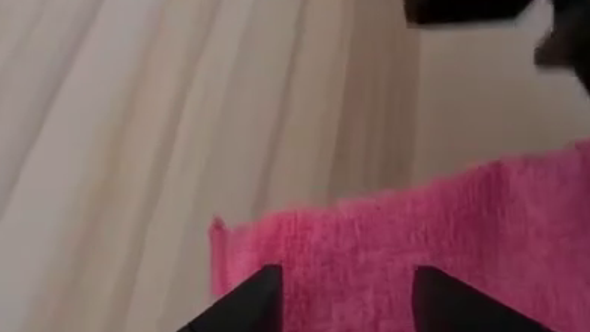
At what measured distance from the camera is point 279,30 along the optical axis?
212 millimetres

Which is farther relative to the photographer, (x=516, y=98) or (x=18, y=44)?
(x=18, y=44)

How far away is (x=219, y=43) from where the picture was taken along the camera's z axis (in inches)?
8.35

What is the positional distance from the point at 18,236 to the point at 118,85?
0.231ft

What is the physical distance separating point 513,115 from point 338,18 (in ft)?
0.272

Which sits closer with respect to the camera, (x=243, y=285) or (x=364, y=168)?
(x=243, y=285)

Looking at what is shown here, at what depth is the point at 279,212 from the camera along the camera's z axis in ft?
0.548

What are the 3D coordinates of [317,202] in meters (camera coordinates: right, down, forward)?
(0.008, 0.013, 0.167)

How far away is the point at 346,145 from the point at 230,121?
0.046 meters

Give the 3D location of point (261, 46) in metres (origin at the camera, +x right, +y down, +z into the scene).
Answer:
(-0.013, -0.049, 0.209)

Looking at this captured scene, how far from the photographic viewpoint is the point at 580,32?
0.309 ft

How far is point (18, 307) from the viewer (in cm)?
15.8

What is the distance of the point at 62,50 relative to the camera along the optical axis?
219 millimetres

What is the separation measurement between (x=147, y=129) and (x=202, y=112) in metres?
0.022

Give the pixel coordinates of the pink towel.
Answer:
(491, 242)

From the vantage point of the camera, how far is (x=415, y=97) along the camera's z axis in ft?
0.614

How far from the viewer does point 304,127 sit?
7.29 inches

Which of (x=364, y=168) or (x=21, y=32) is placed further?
(x=21, y=32)
